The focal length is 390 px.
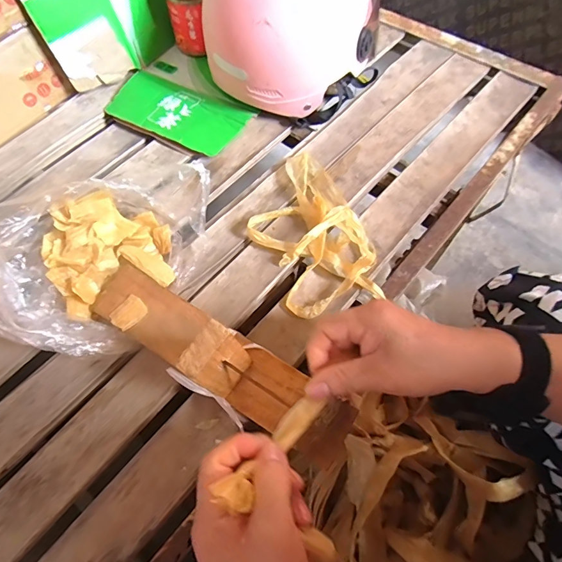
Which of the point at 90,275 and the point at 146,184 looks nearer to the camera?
the point at 90,275

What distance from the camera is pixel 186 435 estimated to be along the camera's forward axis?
1.208 ft

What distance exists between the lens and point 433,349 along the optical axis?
0.277 metres

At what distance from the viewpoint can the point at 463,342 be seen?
279 mm

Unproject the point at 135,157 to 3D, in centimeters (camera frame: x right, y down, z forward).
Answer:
(-19.5, -16.5, 52.5)

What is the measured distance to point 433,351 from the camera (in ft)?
0.909

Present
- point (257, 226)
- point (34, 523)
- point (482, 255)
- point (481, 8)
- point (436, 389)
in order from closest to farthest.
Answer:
point (436, 389) < point (34, 523) < point (257, 226) < point (482, 255) < point (481, 8)

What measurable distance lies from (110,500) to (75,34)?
0.561 meters

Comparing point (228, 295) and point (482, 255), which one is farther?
point (482, 255)

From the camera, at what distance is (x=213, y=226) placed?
47.0cm

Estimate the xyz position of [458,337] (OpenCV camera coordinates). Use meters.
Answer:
(0.127, 0.040, 0.282)

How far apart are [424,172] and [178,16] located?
0.417m

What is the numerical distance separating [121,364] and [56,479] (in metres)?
0.113

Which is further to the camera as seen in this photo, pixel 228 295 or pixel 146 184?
pixel 146 184

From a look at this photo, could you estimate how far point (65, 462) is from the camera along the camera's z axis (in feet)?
1.197

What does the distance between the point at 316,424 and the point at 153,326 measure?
184 mm

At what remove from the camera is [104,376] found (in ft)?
1.294

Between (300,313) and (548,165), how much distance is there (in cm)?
106.7

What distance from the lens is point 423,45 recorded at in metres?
0.620

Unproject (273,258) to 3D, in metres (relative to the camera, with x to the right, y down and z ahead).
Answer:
(-0.008, -0.025, 0.441)

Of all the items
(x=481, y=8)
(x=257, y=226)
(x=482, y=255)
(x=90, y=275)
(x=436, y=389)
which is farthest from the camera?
(x=481, y=8)

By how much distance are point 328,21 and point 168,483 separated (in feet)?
1.798

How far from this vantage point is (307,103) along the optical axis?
53.1cm
